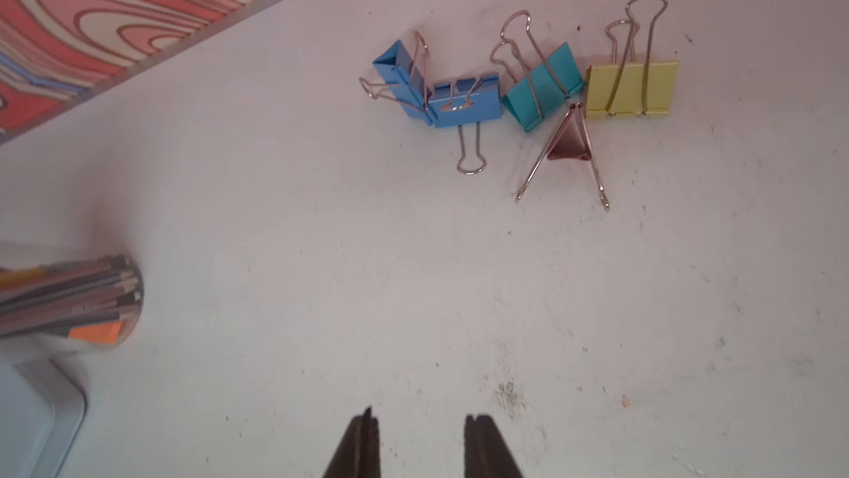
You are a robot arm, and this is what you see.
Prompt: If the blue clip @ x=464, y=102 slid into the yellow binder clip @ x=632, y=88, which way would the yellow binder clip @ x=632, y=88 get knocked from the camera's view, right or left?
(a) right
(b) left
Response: (a)

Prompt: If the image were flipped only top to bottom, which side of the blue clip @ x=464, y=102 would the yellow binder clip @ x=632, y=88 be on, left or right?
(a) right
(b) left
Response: (a)

